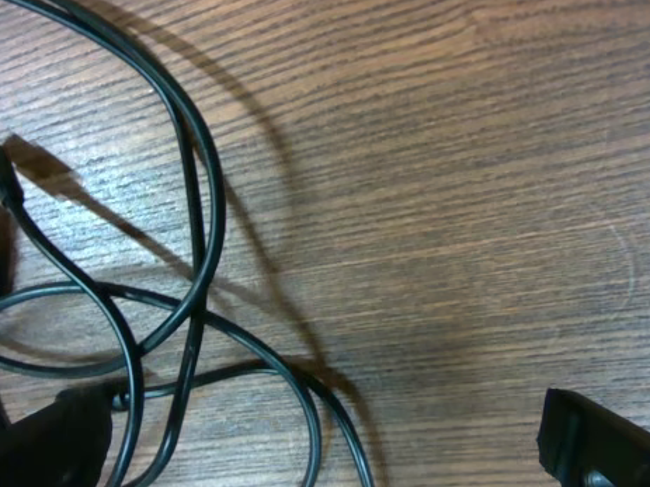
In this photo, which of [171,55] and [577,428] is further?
[171,55]

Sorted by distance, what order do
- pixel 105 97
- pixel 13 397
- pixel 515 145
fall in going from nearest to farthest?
pixel 515 145, pixel 105 97, pixel 13 397

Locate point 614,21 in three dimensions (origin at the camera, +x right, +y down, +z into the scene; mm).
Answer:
(67, -51, 103)

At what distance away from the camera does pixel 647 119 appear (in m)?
0.104

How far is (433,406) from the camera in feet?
0.403

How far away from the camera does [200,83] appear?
125 millimetres

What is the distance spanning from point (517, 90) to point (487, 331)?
6.1 cm

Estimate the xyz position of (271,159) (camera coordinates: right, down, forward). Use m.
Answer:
(-0.014, -0.023, 0.123)

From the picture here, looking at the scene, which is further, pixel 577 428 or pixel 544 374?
pixel 544 374

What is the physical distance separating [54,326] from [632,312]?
16.5 cm

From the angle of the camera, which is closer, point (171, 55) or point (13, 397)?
point (171, 55)

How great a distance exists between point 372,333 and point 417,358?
14 mm

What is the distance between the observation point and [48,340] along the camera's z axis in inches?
5.71

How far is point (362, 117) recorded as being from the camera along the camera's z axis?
0.384 feet

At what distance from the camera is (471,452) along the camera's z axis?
0.401 ft

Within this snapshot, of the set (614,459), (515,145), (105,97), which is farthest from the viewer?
(105,97)

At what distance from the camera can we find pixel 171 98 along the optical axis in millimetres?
123

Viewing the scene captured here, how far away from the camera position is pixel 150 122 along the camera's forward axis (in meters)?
0.129

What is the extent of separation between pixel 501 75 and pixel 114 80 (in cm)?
10.5

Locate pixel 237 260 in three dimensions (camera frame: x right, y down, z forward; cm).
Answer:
(-2.4, 0.5, 12.9)

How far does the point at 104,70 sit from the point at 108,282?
0.062 meters

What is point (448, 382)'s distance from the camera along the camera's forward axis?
0.121 metres

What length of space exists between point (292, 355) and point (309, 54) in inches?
3.22
